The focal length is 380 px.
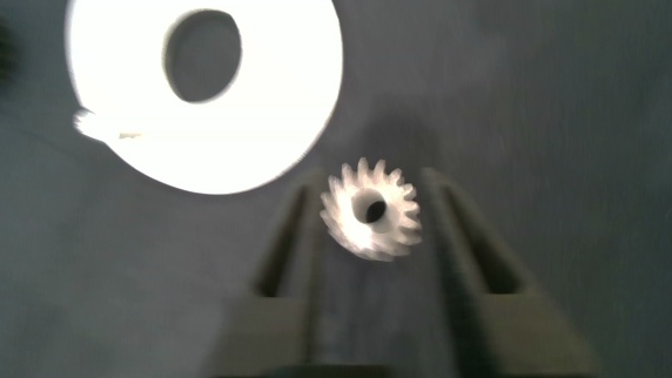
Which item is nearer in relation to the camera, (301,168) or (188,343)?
(301,168)

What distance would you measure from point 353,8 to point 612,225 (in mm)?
162

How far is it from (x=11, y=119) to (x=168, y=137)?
0.10 m

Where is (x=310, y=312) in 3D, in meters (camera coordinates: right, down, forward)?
(-0.005, 0.025, 0.077)

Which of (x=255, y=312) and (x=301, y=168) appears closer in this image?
(x=255, y=312)

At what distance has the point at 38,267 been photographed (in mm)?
228

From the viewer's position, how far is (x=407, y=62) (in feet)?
0.60

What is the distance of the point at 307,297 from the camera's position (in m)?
0.08

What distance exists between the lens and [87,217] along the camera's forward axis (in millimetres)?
219

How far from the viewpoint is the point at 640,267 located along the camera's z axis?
0.18 meters

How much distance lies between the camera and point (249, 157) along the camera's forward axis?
0.20 metres

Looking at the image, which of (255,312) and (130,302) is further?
(130,302)

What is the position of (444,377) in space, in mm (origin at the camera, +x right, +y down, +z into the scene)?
(58, 101, 201)

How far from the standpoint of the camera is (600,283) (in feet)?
0.60

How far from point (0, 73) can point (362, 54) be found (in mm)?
203

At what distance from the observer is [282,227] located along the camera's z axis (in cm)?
9.6

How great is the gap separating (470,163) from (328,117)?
0.241 ft

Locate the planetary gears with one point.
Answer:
(370, 209)
